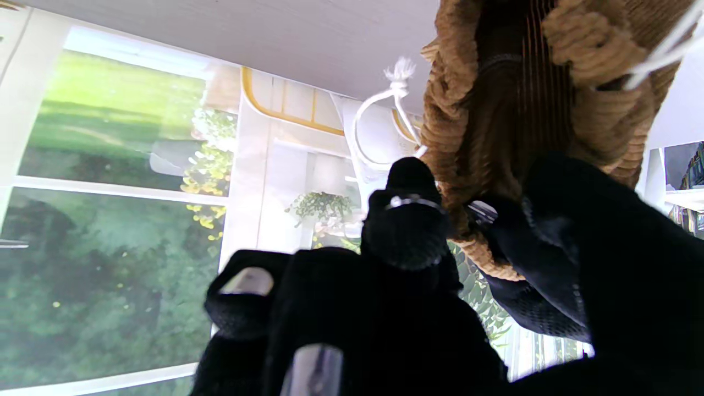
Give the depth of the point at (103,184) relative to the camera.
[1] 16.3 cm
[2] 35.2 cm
2

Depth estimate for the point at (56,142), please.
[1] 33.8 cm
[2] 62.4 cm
1

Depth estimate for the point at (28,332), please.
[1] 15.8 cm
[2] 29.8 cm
2

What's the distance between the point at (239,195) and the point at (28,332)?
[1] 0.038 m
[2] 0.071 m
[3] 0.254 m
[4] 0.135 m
3

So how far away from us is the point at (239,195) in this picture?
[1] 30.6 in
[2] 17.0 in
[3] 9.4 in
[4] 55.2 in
2

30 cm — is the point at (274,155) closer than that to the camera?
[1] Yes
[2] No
2

